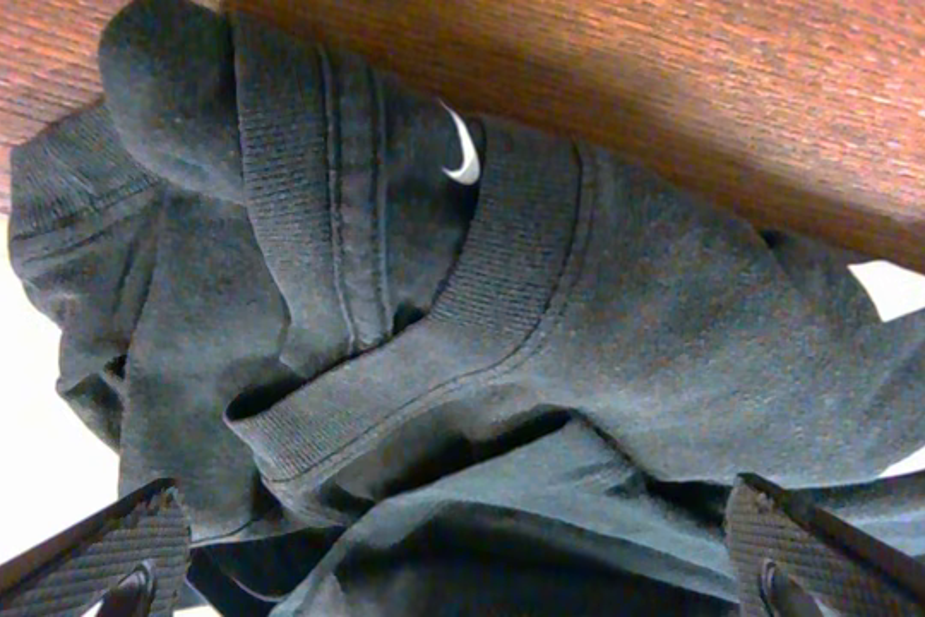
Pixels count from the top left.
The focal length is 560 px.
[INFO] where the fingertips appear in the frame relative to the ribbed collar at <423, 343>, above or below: below
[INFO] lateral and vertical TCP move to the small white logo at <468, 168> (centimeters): right 0.2, up 4.9
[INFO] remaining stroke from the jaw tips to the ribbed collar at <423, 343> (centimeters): 3.3
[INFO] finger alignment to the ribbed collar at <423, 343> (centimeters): left 0.7, up 1.3
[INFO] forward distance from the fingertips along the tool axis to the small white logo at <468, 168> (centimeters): 3.9
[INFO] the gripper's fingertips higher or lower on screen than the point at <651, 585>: higher
